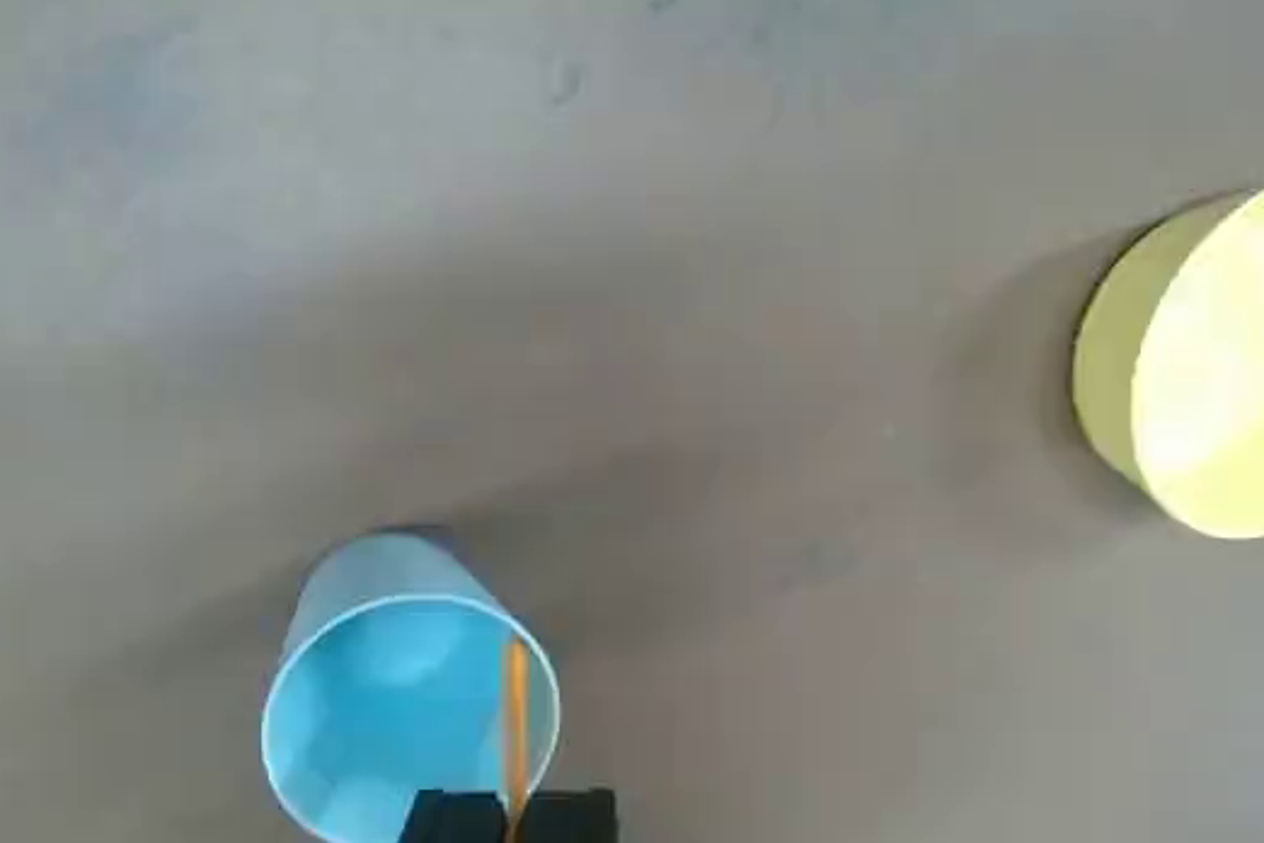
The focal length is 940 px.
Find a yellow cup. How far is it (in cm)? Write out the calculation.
Position in the image: (1211, 330)
Edges: (1208, 204), (1208, 534)
Size in pixels = 534 - 204 = 330 px
True size ≈ 10.8 cm
Depth = focal length · true size / size in pixels = 940 · 10.8 / 330 = 30.8 cm
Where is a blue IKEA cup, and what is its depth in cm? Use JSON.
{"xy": [383, 708], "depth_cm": 30.8}
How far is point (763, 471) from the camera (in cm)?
32.5
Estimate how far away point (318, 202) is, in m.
0.270
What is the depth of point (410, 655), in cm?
31.6
